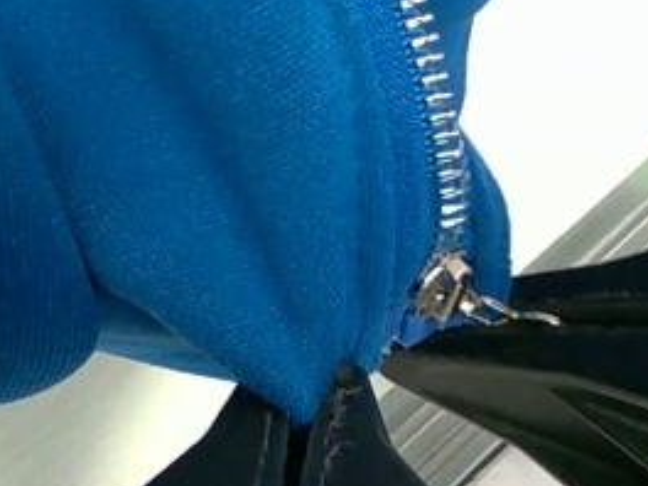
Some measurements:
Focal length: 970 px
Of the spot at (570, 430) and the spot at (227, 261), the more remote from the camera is the spot at (570, 430).
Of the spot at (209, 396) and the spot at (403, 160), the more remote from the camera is the spot at (209, 396).
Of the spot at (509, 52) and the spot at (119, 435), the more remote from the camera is the spot at (509, 52).
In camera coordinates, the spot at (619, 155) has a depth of 13.3 inches.
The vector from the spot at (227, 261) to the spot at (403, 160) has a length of 1.1 inches.
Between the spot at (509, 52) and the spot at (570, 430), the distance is 6.5 inches.
